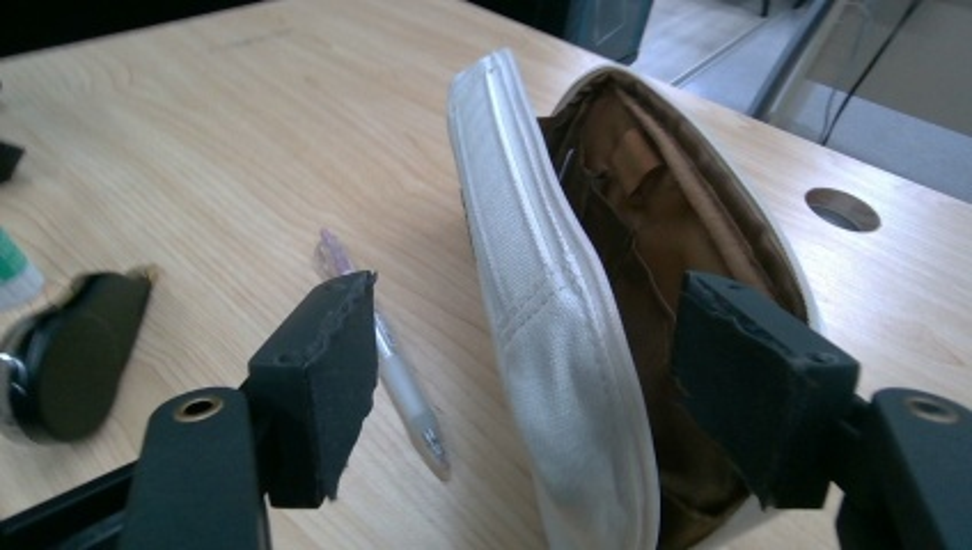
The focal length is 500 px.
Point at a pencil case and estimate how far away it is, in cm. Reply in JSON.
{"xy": [608, 202], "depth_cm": 22.6}
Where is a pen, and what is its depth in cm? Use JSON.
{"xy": [400, 383], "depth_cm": 21.4}
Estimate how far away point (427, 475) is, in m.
0.194
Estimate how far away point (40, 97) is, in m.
0.355
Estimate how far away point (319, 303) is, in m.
0.085
